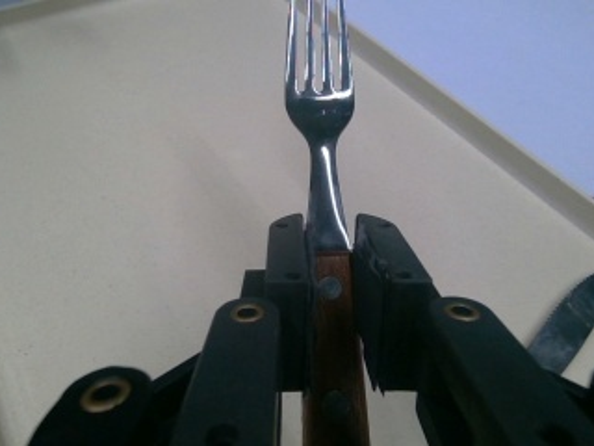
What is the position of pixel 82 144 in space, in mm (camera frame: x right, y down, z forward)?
(-116, -43, 216)

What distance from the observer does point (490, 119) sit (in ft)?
0.823

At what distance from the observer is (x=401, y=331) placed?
76mm

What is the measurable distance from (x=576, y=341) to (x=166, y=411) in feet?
0.552

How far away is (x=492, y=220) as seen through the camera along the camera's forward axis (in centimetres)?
20.2

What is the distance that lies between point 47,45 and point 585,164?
0.344 m

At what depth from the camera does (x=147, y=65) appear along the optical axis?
257 millimetres

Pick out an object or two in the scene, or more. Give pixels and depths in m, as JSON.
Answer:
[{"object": "fork", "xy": [322, 103], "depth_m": 0.123}, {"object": "knife", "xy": [574, 311], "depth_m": 0.171}]

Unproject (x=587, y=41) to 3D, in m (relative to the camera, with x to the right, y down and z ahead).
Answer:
(0.225, -0.140, 0.312)

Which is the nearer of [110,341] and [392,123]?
[110,341]

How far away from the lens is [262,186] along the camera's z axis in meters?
0.206

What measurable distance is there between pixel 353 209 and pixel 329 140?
0.085m

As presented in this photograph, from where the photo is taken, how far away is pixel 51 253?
0.178m

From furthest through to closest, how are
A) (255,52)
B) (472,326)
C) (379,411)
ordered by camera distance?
(255,52)
(379,411)
(472,326)

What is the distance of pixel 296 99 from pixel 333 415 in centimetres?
8.8

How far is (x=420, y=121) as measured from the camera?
24.0 cm

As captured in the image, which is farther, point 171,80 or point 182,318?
point 171,80

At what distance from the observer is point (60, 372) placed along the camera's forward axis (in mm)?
150
